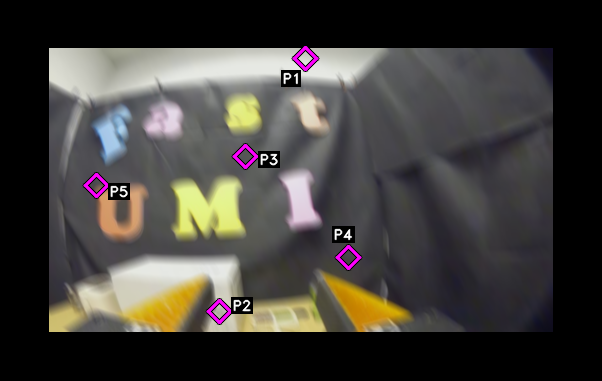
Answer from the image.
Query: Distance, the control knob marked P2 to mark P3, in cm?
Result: 83.1 cm
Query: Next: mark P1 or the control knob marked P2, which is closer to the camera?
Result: the control knob marked P2
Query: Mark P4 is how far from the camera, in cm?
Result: 102.8 cm
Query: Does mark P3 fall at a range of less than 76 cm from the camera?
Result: no
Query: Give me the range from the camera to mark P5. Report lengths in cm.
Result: 70.8 cm
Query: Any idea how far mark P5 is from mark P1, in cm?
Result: 197.9 cm
